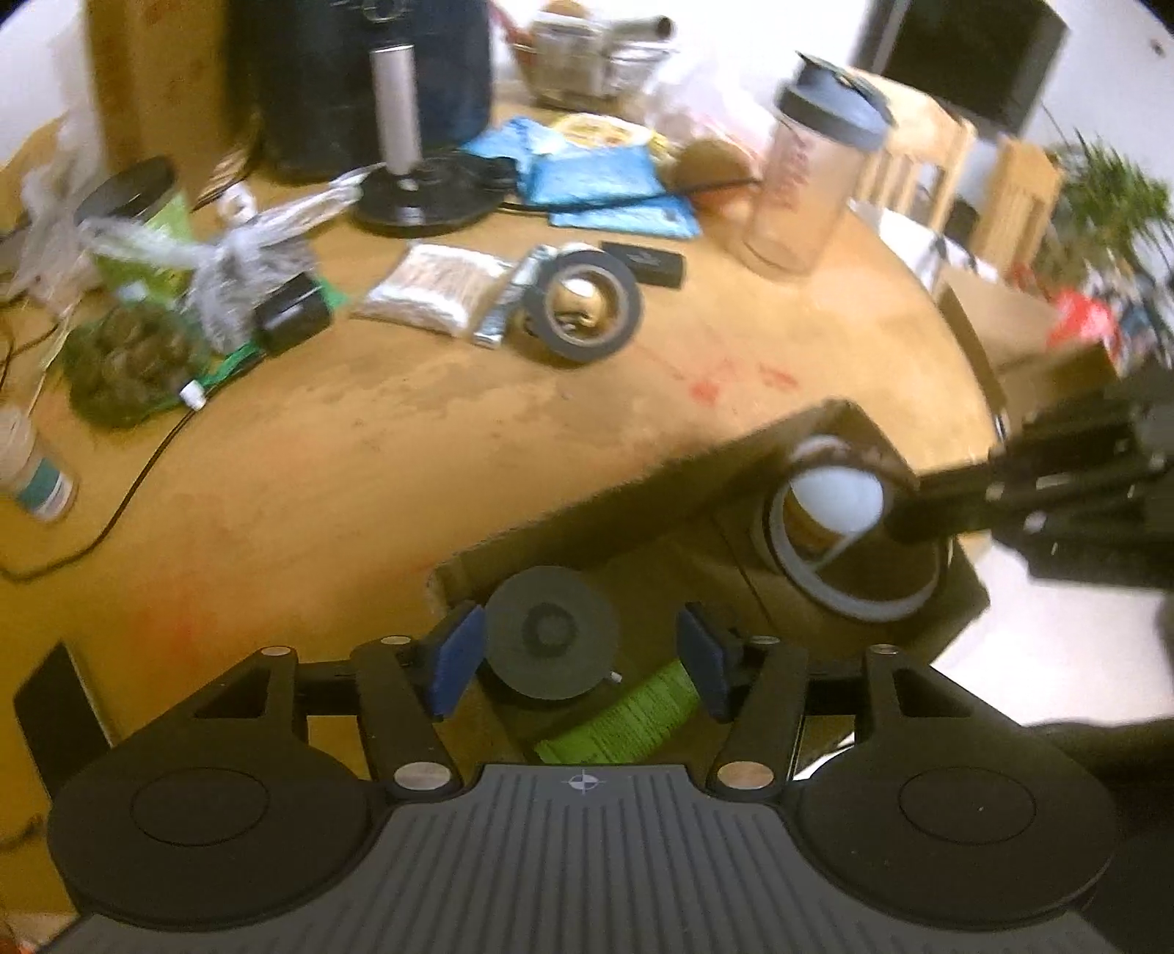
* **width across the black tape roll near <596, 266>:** 75 millimeters
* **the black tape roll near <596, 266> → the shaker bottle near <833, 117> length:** 216 millimeters
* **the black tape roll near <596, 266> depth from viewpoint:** 335 millimeters
